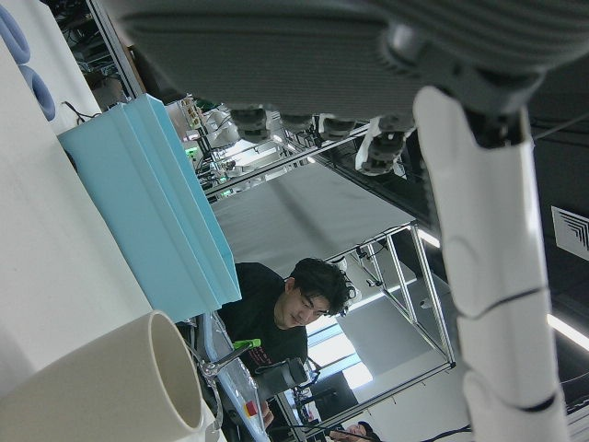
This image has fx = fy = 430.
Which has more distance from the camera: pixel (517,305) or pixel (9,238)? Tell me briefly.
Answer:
Looks like pixel (9,238).
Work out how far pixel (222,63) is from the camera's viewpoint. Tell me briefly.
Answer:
Around 80 millimetres.
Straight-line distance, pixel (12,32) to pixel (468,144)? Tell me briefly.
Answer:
~719 millimetres
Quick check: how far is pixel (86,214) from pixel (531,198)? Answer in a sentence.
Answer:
My estimate is 533 millimetres.
